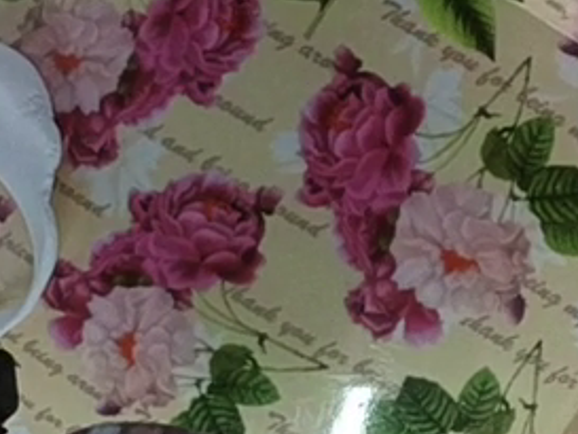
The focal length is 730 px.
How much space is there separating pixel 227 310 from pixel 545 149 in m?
0.085

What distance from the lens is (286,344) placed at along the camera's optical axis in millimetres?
175

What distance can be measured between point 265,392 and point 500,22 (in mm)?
106

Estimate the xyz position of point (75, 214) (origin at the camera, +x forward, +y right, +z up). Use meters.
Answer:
(0.179, -0.054, 0.001)

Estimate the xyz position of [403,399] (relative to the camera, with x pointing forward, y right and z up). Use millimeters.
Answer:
(173, 28, -44)

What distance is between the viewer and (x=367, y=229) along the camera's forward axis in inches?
6.66

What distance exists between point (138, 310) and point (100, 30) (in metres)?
0.070

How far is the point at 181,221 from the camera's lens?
17.5 centimetres

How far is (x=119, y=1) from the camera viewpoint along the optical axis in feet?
0.564

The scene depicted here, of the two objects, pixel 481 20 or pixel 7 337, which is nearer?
pixel 481 20

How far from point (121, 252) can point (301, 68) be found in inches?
2.47

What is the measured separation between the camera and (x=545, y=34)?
15.9 cm

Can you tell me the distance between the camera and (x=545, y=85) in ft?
0.527

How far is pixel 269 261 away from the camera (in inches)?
6.81

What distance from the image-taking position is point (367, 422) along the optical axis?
6.86 inches

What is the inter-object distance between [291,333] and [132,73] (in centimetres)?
7.4

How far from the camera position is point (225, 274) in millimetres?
175

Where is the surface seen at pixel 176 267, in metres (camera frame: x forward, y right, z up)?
(0.176, -0.027, -0.012)

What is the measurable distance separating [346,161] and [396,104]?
1.8cm
